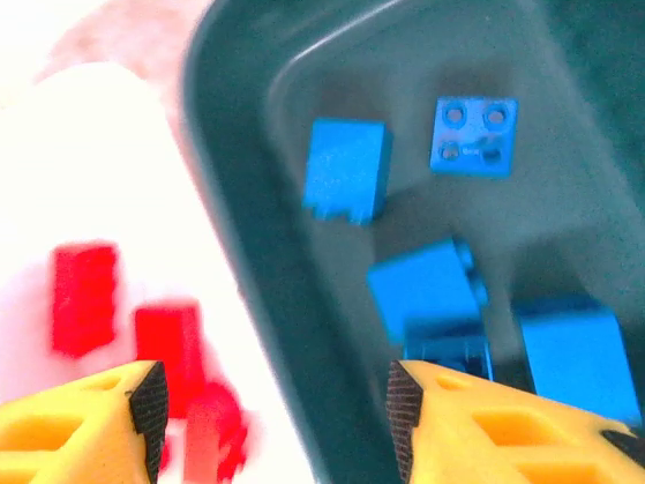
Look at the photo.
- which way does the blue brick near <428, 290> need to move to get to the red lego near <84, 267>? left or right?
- Left
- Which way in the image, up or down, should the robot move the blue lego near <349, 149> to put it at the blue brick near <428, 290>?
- Down
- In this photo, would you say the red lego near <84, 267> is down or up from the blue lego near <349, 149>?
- Down
